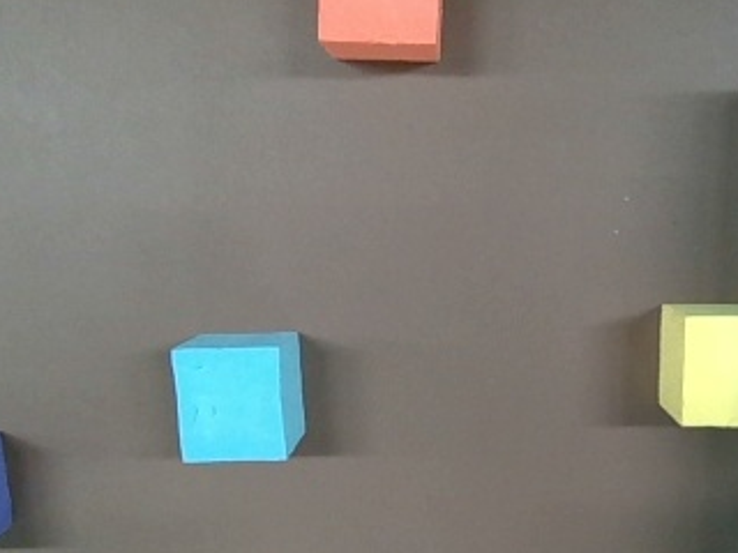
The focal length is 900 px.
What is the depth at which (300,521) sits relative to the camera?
543mm

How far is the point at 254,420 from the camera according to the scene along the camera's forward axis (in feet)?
1.570

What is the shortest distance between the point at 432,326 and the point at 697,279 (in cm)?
15.6

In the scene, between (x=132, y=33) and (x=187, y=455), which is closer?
(x=187, y=455)

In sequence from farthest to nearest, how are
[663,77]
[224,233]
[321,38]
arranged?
[224,233], [663,77], [321,38]

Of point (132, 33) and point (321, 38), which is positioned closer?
point (321, 38)

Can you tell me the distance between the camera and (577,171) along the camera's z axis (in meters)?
0.511

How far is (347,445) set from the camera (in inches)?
21.12

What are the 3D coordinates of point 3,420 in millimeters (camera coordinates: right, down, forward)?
(-223, 90, 558)

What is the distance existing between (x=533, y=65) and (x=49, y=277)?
308 mm

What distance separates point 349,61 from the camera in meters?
0.515

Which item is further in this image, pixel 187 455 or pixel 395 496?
pixel 395 496

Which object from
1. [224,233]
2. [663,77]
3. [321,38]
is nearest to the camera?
[321,38]

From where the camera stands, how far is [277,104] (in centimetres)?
52.7

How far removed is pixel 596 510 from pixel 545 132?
0.743 ft

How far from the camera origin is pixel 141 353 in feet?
1.790

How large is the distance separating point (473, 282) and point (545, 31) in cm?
14.5

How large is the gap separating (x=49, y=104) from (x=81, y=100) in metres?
0.019

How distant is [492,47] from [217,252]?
0.196 m

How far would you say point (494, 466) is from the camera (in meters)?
0.528

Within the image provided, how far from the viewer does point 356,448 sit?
53.6 cm

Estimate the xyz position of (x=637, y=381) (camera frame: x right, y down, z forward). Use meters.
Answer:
(0.159, 0.062, 0.515)

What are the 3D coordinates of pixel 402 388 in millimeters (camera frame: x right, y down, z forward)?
(20, 67, 530)
